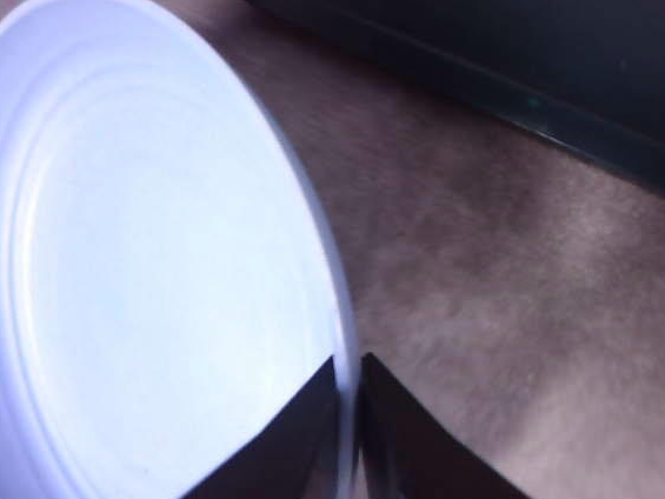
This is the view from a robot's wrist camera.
[request] Report the point-to-point distance between the surface at (106, 38) and the light-blue plate @ (141, 257).
Options: 67 mm | 121 mm | 37 mm | 218 mm
[reply] 67 mm
[request] Tell me how far it is between the surface at (234, 285) and the surface at (645, 401).
Options: 79 mm | 55 mm | 37 mm | 116 mm
[reply] 116 mm
[request] what depth is the light-blue plate @ (141, 257) at
Options: 175 mm | 84 mm
[reply] 175 mm
[request] how far away is the surface at (527, 81) from the camera in this shot
Options: 148 mm | 93 mm | 58 mm
[reply] 148 mm
[request] Is the surface at (471, 194) more remote from the camera than the surface at (591, 75)?
Options: No | Yes
[reply] Yes
[request] Report the depth value at the surface at (234, 285).
Options: 146 mm | 238 mm
[reply] 146 mm
